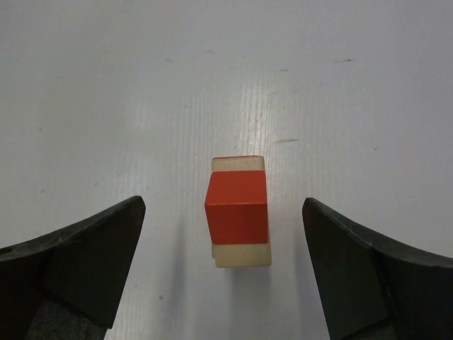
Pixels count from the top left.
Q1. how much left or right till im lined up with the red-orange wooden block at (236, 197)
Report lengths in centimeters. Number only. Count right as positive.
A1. 0.8

